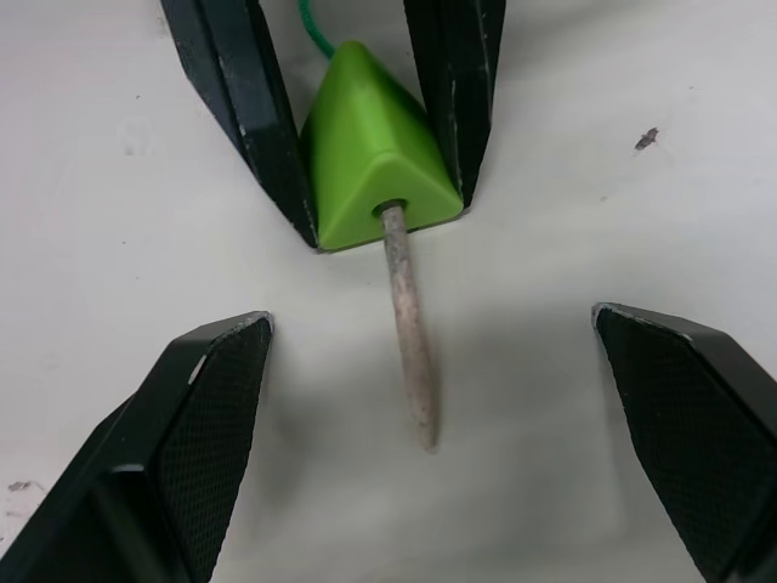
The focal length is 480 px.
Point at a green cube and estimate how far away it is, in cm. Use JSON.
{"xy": [370, 146], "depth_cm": 8.6}
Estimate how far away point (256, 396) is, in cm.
9.2
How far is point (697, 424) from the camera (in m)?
0.069
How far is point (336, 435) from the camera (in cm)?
9.7
